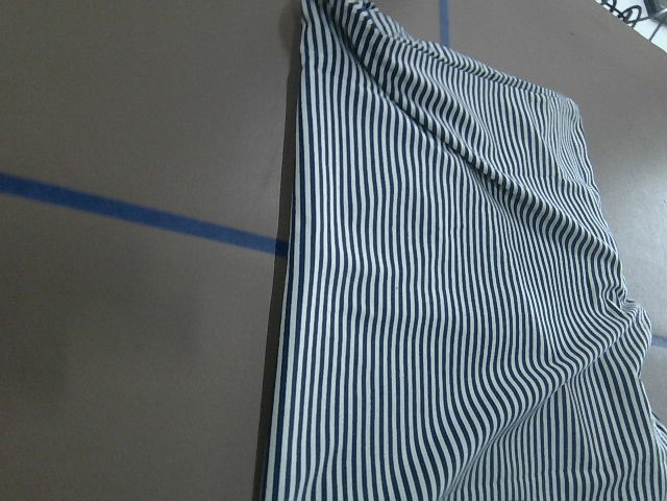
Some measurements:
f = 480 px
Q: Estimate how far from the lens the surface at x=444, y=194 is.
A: 0.353 metres
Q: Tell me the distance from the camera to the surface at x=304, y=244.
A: 0.287 metres
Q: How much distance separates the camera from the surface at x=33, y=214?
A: 0.222 metres
